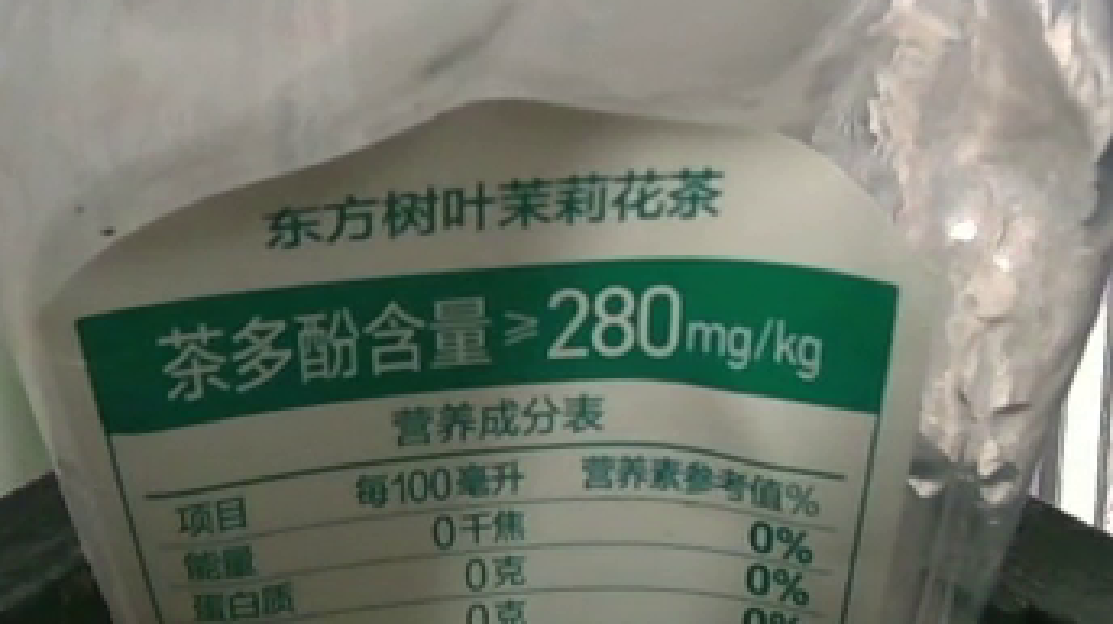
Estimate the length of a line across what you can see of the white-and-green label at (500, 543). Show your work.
Actual size ≈ 4.2 cm
Edge pixels: (114, 543), (888, 543)
Apparent size = 888 - 114 = 774 px
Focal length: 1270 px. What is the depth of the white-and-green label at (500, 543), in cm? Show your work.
Depth = focal length × actual size / apparent size = 1270 × 4.2 / 774 = 6.9 cm
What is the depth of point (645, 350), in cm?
6.3
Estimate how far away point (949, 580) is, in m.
0.073
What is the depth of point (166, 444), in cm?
6.4
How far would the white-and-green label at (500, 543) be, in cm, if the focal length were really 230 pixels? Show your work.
Depth = focal length × actual size / apparent size = 230 × 4.2 / 774 = 1.2 cm
